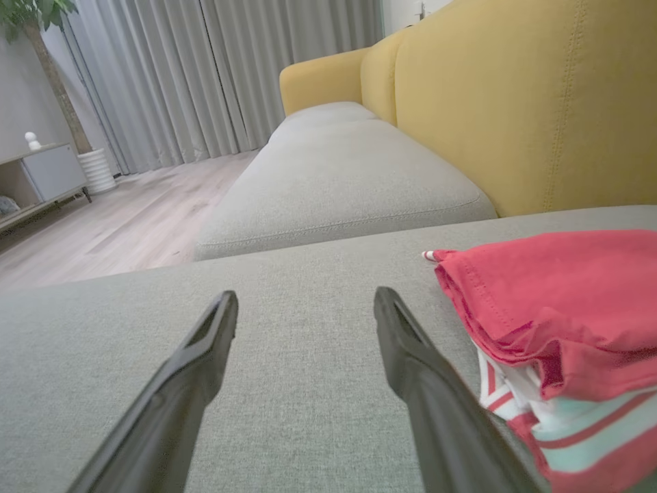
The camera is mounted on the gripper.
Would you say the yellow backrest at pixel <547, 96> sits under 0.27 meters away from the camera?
No

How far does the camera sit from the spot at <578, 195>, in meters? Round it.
0.51 meters

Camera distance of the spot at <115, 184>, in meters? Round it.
3.07 meters

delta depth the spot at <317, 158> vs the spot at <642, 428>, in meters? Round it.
0.74 meters

